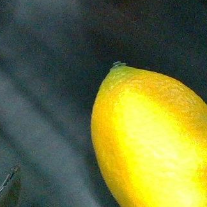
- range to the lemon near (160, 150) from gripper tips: 1.9 cm
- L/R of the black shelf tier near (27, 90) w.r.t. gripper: Left
